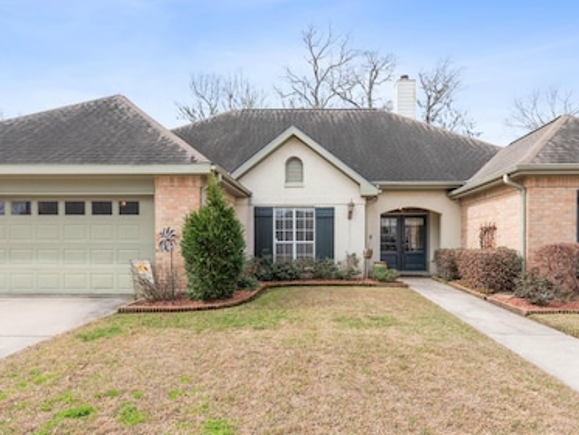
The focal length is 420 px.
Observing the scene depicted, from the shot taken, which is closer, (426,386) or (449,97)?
(426,386)

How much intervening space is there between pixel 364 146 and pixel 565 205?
8221 mm

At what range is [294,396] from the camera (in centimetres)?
381

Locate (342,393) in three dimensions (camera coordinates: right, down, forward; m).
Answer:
(0.52, 1.72, 3.87)

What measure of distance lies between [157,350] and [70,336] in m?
1.75

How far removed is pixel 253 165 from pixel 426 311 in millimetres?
7211

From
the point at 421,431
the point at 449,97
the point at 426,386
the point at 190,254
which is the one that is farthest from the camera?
the point at 449,97

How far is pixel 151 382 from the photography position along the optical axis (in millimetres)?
4271

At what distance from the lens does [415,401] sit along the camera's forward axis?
12.0ft

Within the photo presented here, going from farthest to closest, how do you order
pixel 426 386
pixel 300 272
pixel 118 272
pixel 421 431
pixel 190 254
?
1. pixel 300 272
2. pixel 118 272
3. pixel 190 254
4. pixel 426 386
5. pixel 421 431

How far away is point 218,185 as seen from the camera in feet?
32.1

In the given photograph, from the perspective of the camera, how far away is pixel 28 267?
10619 mm

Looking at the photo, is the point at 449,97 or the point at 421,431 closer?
the point at 421,431

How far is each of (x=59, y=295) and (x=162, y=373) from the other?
282 inches

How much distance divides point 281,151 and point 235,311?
21.0 feet

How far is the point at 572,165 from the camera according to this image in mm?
9912

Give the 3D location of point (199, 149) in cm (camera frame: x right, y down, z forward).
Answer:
(-353, -261, 1713)

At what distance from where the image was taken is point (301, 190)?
13.2 metres

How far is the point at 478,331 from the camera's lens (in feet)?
21.4

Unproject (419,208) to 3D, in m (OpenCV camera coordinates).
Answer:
(4.91, -0.27, 15.37)

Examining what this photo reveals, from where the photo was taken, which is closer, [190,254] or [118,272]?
[190,254]

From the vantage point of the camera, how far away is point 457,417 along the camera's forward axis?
3.33 meters

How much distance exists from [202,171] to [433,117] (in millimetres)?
22843
